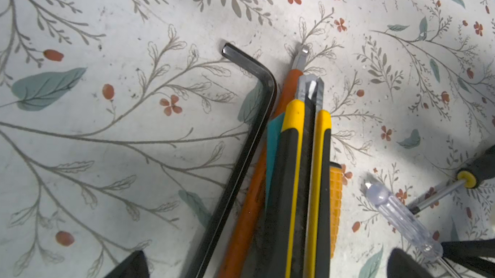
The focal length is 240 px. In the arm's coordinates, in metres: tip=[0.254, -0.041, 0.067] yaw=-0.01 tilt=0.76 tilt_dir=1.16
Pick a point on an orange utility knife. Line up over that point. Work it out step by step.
Orange utility knife: at (249, 208)
Going straight down, the gripper lands at: (233, 237)
Offset right in the picture ~ 0.010 m
Offset up in the picture ~ 0.015 m
Picture right, in the arm's axes = (cos(yaw), sin(yaw)) = (cos(-0.01), sin(-0.01)) = (1.000, -0.010)
Picture up, in the arm's axes = (-sin(yaw), cos(yaw)) = (0.010, 1.000)
Move = offset right * picture right + offset up * picture up = 0.010 * (1.000, -0.010) + 0.015 * (0.010, 1.000) = (0.010, 0.015) m
Target = tip + move = (0.254, -0.041) + (0.010, 0.015) = (0.264, -0.026) m
Distance to move = sqrt(0.010**2 + 0.015**2) = 0.018 m
Lined up already (within 0.02 m)? 0.018 < 0.02, so yes
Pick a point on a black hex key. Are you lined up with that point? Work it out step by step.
Black hex key: at (242, 163)
Going straight down, the gripper lands at: (233, 237)
Offset right in the picture ~ 0.005 m
Offset up in the picture ~ 0.040 m
Picture right, in the arm's axes = (cos(yaw), sin(yaw)) = (cos(-0.01), sin(-0.01)) = (1.000, -0.010)
Picture up, in the arm's axes = (-sin(yaw), cos(yaw)) = (0.010, 1.000)
Move = offset right * picture right + offset up * picture up = 0.005 * (1.000, -0.010) + 0.040 * (0.010, 1.000) = (0.005, 0.040) m
Target = tip + move = (0.254, -0.041) + (0.005, 0.040) = (0.259, -0.001) m
Distance to move = sqrt(0.005**2 + 0.040**2) = 0.040 m
Lined up (within 0.02 m)? 0.040 >= 0.02, so no
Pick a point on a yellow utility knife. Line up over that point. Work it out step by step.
Yellow utility knife: at (298, 189)
Going straight down, the gripper lands at: (233, 237)
Offset right in the picture ~ 0.028 m
Offset up in the picture ~ 0.026 m
Picture right, in the arm's axes = (cos(yaw), sin(yaw)) = (cos(-0.01), sin(-0.01)) = (1.000, -0.010)
Picture up, in the arm's axes = (-sin(yaw), cos(yaw)) = (0.010, 1.000)
Move = offset right * picture right + offset up * picture up = 0.028 * (1.000, -0.010) + 0.026 * (0.010, 1.000) = (0.028, 0.026) m
Target = tip + move = (0.254, -0.041) + (0.028, 0.026) = (0.282, -0.015) m
Distance to move = sqrt(0.028**2 + 0.026**2) = 0.038 m
Lined up already (within 0.02 m)? 0.038 >= 0.02, so no
